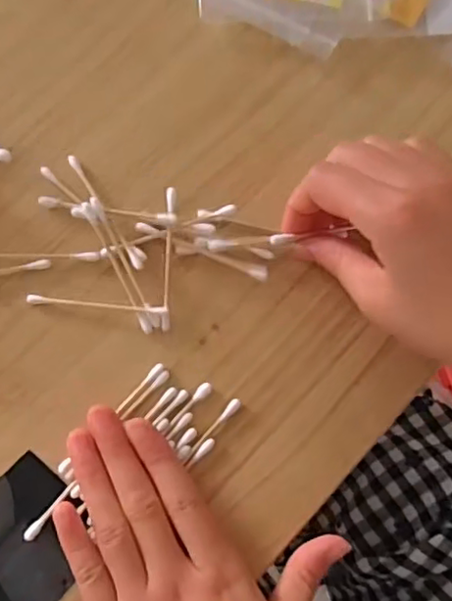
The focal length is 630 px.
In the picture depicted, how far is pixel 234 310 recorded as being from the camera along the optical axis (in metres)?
0.32

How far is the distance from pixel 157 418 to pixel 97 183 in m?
0.12

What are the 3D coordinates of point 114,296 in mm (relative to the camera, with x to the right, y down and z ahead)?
(-56, -2, 310)

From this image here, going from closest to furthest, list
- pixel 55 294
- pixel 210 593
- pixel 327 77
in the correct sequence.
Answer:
pixel 210 593 < pixel 55 294 < pixel 327 77

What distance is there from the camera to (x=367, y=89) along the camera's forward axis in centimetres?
34.3

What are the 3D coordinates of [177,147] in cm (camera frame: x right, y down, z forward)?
(-2.6, -8.0, 32.8)

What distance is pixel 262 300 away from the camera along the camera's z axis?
1.061 feet

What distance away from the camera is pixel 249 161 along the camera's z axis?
1.087ft

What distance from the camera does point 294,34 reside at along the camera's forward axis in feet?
1.12

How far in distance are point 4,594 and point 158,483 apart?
0.09 meters

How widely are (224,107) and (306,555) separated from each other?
0.23 metres

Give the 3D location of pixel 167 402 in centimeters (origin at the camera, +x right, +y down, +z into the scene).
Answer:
(-2.9, 5.0, 30.5)

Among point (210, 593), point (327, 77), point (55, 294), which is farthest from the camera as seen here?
point (327, 77)

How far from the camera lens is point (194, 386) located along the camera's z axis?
0.31 m

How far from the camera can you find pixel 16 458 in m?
0.30

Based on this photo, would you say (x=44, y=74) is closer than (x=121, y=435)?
No

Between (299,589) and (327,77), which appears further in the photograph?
(327,77)

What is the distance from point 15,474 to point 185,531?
0.09 m

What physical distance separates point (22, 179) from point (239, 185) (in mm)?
110

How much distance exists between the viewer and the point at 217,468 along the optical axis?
305 millimetres

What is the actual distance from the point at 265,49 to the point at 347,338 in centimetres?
15.9

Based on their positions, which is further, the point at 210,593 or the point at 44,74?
the point at 44,74

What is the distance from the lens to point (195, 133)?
0.33 meters
